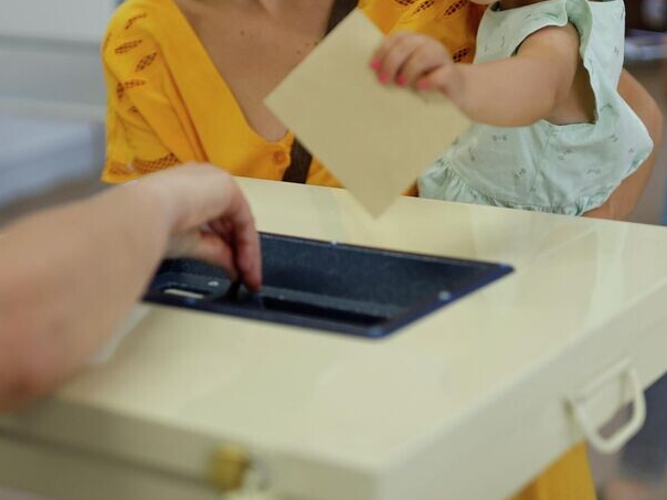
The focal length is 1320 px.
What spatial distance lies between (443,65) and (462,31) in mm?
513

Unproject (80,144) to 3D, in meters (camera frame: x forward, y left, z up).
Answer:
(4.53, 0.86, 0.36)

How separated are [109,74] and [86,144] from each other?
3214 mm

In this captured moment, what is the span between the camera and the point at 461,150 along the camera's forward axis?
1.19 meters

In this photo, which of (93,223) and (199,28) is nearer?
(93,223)

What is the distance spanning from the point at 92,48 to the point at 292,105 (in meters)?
2.26

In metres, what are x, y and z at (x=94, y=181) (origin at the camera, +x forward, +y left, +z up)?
(4.35, 0.78, 0.22)

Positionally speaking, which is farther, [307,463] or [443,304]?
[443,304]

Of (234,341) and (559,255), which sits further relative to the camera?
(559,255)

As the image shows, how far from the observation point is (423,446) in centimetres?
59

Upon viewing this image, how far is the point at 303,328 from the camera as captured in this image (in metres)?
0.75

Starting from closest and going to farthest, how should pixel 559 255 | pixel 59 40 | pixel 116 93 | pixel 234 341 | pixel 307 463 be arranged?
pixel 307 463 < pixel 234 341 < pixel 559 255 < pixel 116 93 < pixel 59 40

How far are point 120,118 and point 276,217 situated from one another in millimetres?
445

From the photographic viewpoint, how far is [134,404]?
66 centimetres

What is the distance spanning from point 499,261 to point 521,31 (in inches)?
12.7

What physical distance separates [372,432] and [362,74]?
27 centimetres

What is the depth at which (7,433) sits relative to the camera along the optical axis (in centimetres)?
72

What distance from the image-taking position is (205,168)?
829 mm

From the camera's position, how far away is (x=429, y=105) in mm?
799

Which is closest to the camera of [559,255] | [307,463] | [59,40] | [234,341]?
[307,463]

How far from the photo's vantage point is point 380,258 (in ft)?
2.90

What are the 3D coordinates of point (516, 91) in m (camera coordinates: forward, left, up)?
(0.95, -0.13, 0.12)

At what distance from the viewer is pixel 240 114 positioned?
4.42 ft
